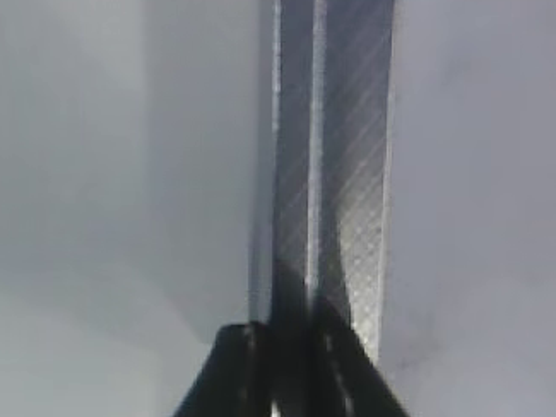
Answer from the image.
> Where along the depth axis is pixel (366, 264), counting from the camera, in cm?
About 12.2cm
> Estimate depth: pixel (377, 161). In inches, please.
About 4.7in
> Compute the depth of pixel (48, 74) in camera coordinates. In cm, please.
About 11.9cm
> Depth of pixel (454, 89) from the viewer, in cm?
About 12.1cm
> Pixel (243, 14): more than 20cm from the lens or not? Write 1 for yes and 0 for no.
0
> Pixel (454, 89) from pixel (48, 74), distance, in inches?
About 2.3in
